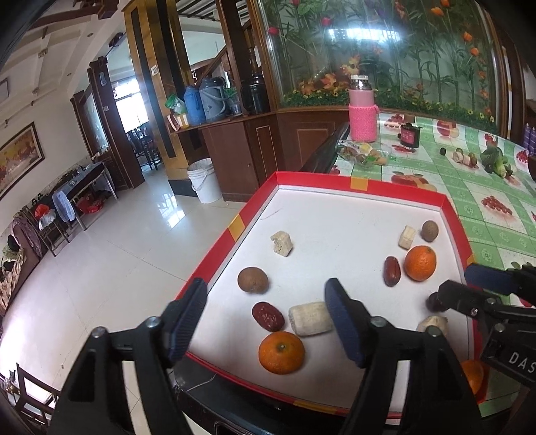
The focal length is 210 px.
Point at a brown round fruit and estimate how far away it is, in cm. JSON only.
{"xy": [253, 279], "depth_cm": 16.7}
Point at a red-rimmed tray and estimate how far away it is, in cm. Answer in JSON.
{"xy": [395, 192], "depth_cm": 23.9}
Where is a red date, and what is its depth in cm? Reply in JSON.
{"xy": [268, 316], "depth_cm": 14.3}
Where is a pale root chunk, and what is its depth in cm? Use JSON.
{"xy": [310, 318], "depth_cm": 12.9}
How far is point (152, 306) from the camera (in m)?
1.059
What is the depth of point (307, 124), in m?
1.286
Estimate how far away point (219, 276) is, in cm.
19.8
